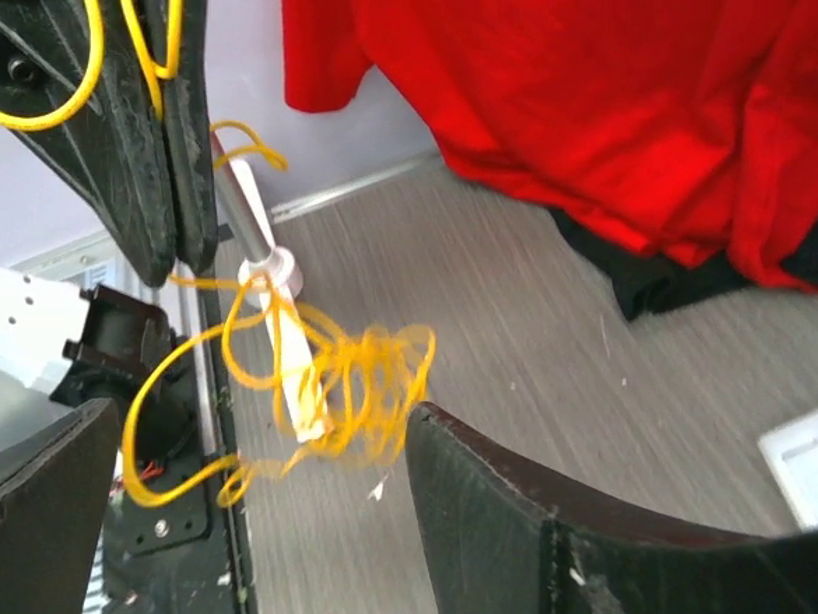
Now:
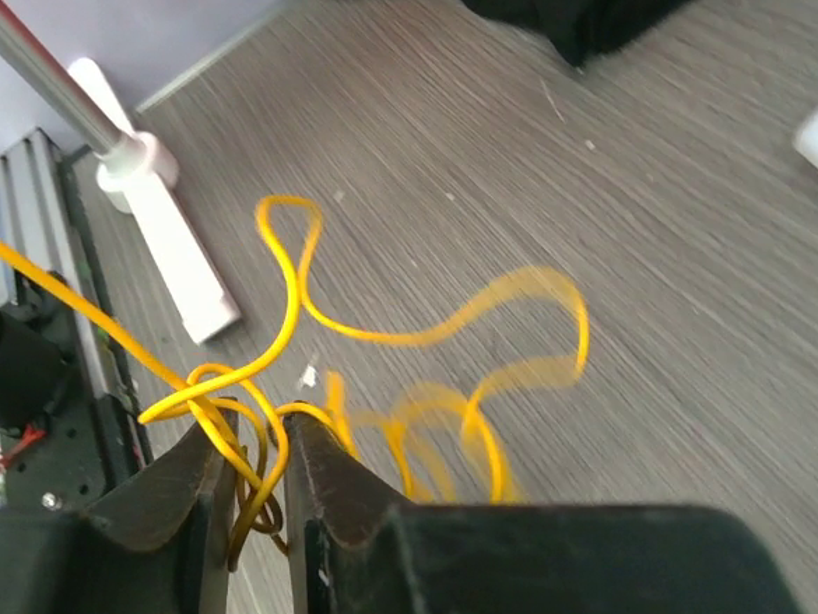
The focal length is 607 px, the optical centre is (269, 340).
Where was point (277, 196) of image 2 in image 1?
[380, 337]
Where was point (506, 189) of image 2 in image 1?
[555, 395]
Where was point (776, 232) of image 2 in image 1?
[733, 494]
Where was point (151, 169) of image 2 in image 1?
[285, 283]
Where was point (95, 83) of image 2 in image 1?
[250, 186]
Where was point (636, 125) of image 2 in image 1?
[660, 378]
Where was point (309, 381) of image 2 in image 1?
[377, 494]
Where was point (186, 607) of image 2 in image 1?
on the gripper
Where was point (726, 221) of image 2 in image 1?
[702, 474]
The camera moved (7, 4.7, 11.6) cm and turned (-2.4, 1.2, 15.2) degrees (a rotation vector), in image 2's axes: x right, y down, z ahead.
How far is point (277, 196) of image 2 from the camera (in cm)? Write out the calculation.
Same point in image 1: (380, 337)
Lens distortion: small
With the camera's turn undone = (380, 337) rotated by (2.4, -1.2, -15.2) degrees = (359, 285)
Shift in y = 285 - 196 = 89 px
Pixels from centre = 285 - 340 = -55 px
Depth = (focal length · move down - pixels from centre · move ahead) / shift = (607 · 4.7 - (-55) · 11.6) / 89 = (2852.9 - (-638)) / 89 = 3490.9 / 89 = 39.2 cm
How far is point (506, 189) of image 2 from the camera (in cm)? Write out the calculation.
Same point in image 1: (555, 395)
Lens distortion: small
With the camera's turn undone = (555, 395) rotated by (2.4, -1.2, -15.2) degrees = (541, 295)
Shift in y = 295 - 189 = 106 px
Pixels from centre = 295 - 340 = -45 px
Depth = (focal length · move down - pixels from centre · move ahead) / shift = (607 · 4.7 - (-45) · 11.6) / 106 = (2852.9 - (-522)) / 106 = 3374.9 / 106 = 31.8 cm
